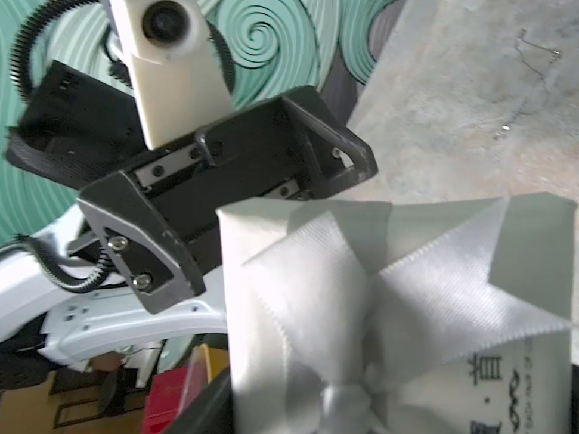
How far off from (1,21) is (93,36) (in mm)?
103

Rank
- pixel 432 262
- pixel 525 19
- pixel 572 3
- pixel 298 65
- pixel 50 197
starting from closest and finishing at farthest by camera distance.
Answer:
pixel 432 262 → pixel 572 3 → pixel 525 19 → pixel 298 65 → pixel 50 197

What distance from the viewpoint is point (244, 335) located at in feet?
0.290

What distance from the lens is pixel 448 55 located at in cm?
47.2

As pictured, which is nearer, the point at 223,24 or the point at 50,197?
the point at 223,24

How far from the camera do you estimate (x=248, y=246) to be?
87 mm

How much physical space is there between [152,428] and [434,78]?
0.704m

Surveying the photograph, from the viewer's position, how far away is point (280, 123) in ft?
0.829

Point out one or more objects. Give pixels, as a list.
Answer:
- white ribboned jewelry box (401, 302)

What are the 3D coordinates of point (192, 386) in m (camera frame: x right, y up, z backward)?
(-0.144, -0.255, -0.770)

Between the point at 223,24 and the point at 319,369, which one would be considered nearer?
the point at 319,369

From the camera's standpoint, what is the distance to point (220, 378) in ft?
0.332

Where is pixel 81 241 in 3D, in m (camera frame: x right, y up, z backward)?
(-0.148, -0.013, -0.356)

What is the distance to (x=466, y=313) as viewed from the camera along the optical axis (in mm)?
70

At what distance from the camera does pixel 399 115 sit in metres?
0.539

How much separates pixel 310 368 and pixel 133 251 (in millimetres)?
149

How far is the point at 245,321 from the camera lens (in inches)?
3.47
